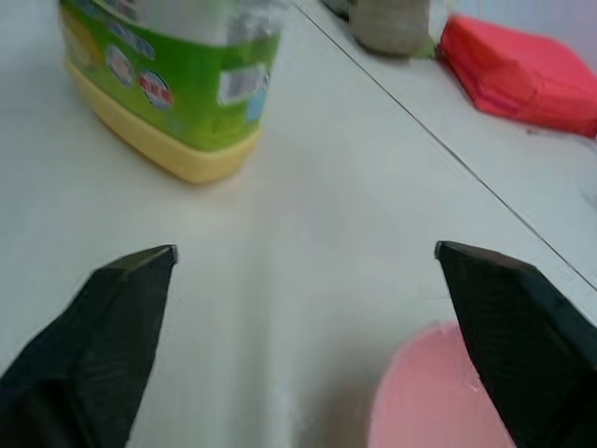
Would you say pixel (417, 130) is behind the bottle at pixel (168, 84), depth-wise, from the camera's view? Yes
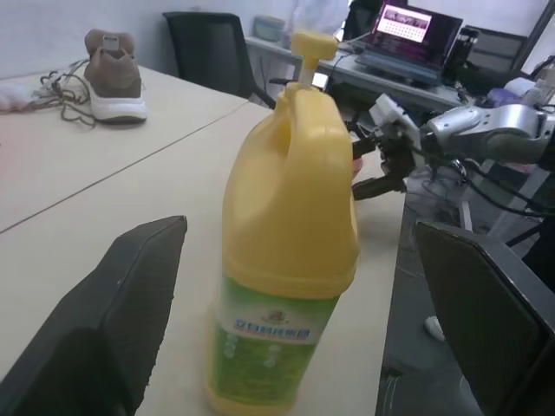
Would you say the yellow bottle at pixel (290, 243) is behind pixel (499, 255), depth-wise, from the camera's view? Yes
